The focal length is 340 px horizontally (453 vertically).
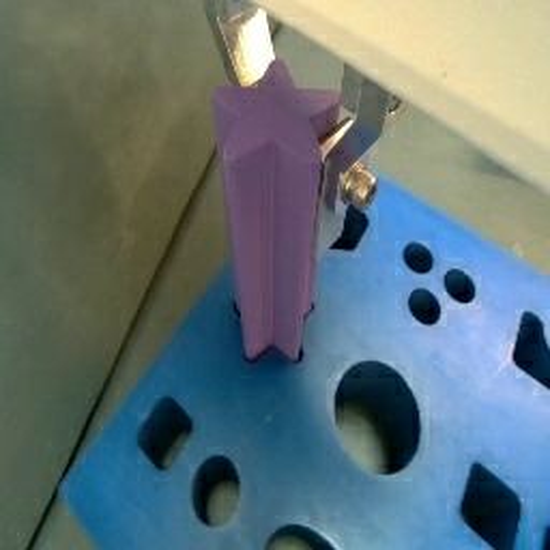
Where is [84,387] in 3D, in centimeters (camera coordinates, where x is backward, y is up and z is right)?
(-21.1, -5.2, -11.6)

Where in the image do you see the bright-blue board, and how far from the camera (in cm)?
(409,462), 16.2 cm

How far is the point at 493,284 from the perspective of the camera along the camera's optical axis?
0.663 ft

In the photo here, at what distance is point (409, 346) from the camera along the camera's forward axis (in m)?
0.185

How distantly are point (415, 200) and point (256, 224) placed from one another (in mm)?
155

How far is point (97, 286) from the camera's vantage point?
0.224 meters

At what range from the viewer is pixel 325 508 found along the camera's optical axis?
15.2 cm

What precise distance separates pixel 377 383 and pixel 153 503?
125 mm

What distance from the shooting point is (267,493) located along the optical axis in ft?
0.506

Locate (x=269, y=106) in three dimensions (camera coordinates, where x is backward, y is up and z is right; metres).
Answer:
(-0.111, 0.042, 0.000)

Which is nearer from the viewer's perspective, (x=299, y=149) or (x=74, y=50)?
(x=299, y=149)

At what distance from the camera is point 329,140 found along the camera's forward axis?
0.355 feet

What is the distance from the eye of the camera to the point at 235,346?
0.186m

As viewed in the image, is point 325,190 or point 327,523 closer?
point 325,190

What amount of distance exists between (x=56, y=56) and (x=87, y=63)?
0.062ft

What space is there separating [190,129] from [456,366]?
246mm

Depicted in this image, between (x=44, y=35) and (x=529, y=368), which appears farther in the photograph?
(x=44, y=35)

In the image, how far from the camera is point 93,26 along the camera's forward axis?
24.2 cm
